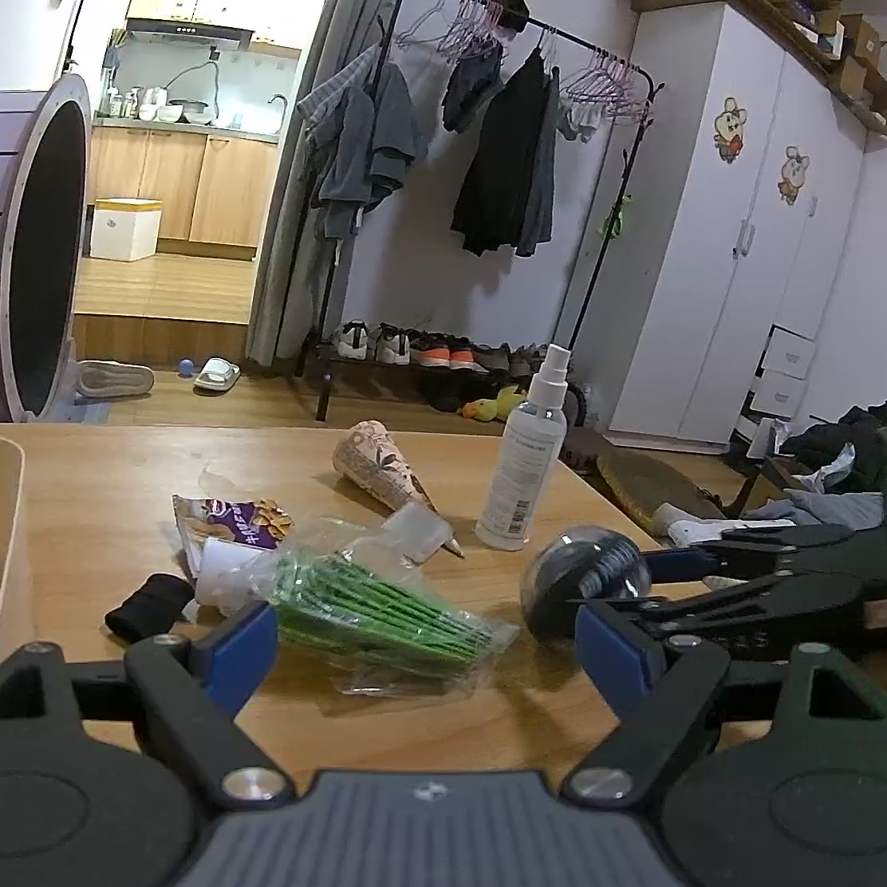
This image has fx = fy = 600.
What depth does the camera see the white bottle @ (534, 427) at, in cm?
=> I'd say 36.5 centimetres.
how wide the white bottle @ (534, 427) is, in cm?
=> Somewhere near 3.7 centimetres.
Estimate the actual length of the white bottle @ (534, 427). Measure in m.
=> It's 0.137 metres long.
